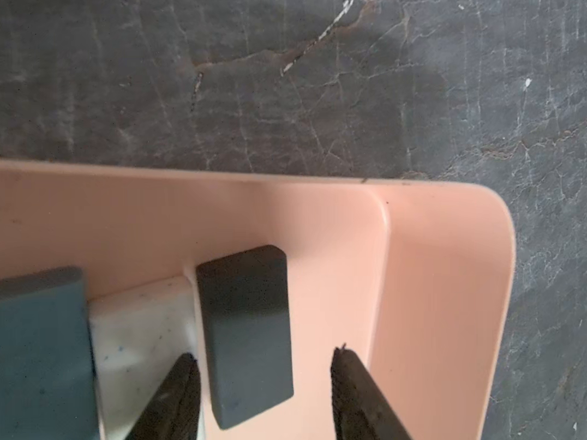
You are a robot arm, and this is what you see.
My fingers reach the white eraser near (x=139, y=338) once I move 2.9 centimetres left, 1.8 centimetres up and 0.4 centimetres back.
The alignment correction needed for the dark grey eraser near (x=245, y=335) in the gripper frame is 0.5 centimetres left and 0.9 centimetres up.
The blue eraser near (x=24, y=383) sits 5.4 centimetres from the gripper's fingertips.
